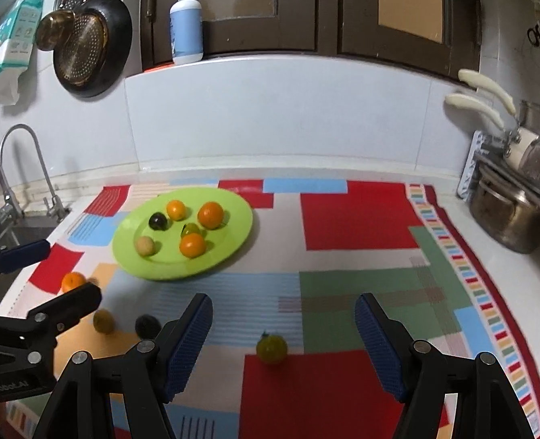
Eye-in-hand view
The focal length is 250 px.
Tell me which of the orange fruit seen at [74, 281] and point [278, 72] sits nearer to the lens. The orange fruit seen at [74, 281], by the look of it.
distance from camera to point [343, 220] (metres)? Close to 0.376 m.
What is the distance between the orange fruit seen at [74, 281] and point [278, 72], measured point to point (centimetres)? I get 43.4 cm.
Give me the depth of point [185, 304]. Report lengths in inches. The depth is 10.0 in.
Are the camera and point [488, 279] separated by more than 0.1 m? yes
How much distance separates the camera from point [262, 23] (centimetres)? Somewhere near 36.6 cm.
